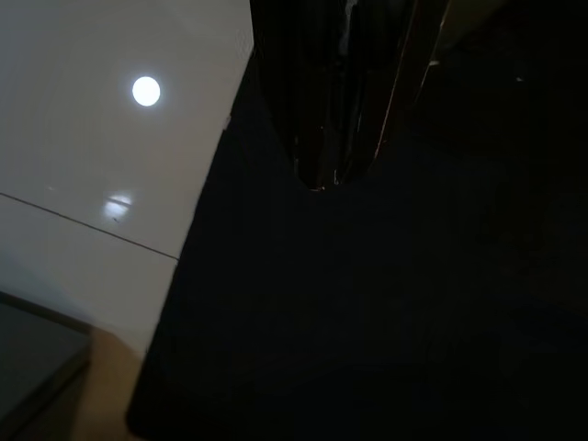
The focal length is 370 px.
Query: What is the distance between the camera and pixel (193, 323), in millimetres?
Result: ~783 mm
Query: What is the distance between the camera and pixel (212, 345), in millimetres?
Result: ~793 mm
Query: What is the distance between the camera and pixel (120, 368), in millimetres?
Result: ~811 mm
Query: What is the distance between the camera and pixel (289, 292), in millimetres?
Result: ~764 mm
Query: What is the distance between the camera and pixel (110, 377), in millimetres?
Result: ~809 mm
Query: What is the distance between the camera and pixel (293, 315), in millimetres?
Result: ~776 mm
